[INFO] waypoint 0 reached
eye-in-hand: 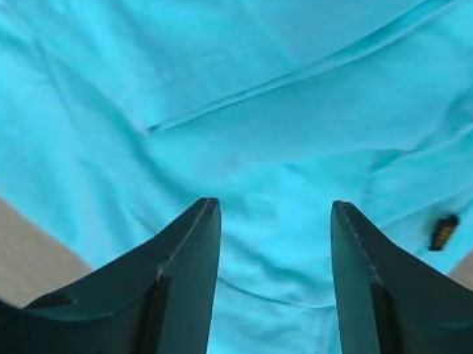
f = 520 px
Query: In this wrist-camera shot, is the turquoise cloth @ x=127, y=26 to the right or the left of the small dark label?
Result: left
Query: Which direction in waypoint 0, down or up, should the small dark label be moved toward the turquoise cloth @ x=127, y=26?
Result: up
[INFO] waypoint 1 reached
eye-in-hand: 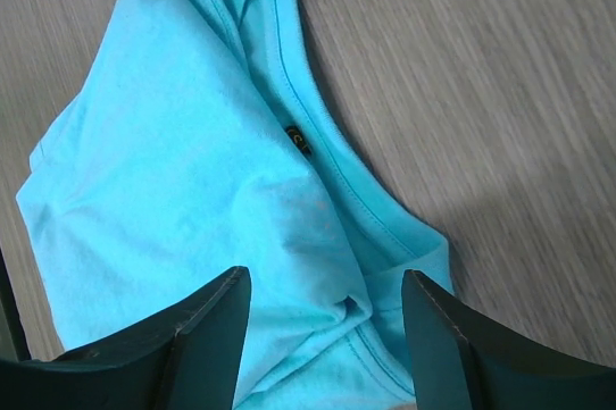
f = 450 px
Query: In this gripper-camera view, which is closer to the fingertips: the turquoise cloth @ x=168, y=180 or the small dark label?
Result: the small dark label
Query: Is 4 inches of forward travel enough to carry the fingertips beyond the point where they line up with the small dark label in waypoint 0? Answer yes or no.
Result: yes
